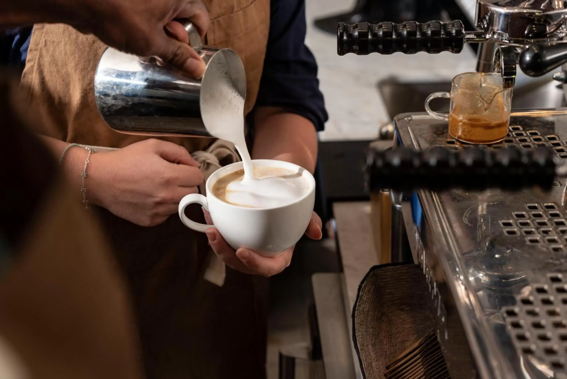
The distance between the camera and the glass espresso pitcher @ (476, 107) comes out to 80.0 centimeters.
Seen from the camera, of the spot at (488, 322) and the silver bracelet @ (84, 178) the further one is the silver bracelet @ (84, 178).
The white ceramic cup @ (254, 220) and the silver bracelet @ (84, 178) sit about 20.2 centimeters from each other.
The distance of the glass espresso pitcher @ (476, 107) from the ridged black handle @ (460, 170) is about 17.9 centimeters.
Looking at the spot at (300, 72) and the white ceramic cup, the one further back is the spot at (300, 72).
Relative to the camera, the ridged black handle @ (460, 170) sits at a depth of 63.8 centimeters.
